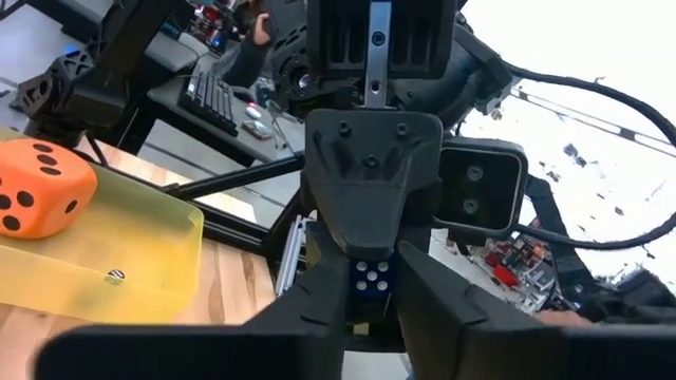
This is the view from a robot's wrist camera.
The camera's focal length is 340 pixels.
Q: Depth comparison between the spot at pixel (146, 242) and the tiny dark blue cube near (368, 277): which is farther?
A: spot at pixel (146, 242)
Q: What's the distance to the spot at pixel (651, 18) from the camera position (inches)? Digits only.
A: 126.6
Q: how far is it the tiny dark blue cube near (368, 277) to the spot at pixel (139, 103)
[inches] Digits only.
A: 35.8
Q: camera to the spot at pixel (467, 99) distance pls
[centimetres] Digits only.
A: 22.9
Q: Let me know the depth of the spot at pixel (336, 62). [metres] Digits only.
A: 0.161
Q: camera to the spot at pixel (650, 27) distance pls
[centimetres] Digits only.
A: 323.1
